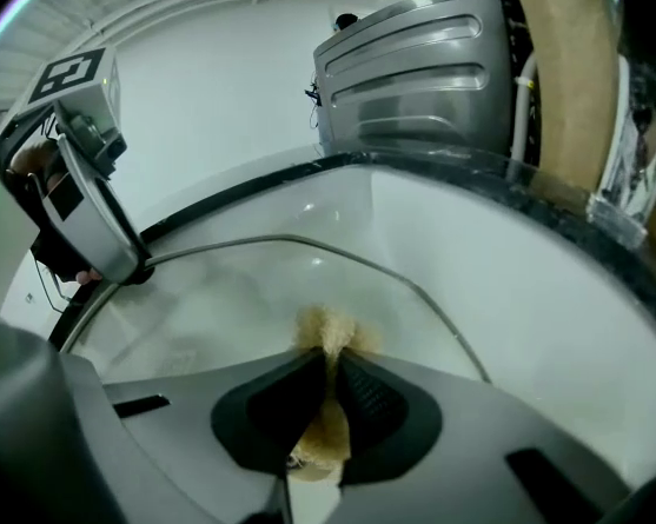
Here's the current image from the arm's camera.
> Range to point [404, 201]? Use centimetres. Tell me briefly.
The z-distance from the camera to point [404, 201] is 15.5 centimeters.
> how far away is point [486, 204] from the camera in this shot
Use centimetres. Use a full sentence.
From where the picture was taken, point [486, 204] is about 8.9 centimeters away.
> Find the tan scrub sponge and give the pixel.
[329, 332]
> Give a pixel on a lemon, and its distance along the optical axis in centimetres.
I can't find the lemon in this picture.
